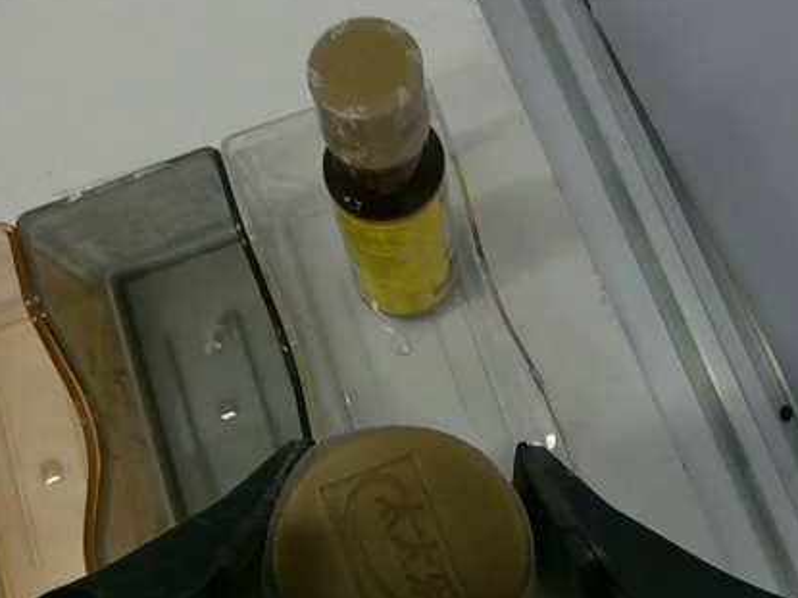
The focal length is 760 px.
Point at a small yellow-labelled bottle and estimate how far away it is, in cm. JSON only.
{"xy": [399, 256], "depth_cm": 24.6}
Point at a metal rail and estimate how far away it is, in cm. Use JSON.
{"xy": [652, 279], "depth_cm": 33.8}
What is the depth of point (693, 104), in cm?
33.3
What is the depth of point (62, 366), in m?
0.273
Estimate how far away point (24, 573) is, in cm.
31.0
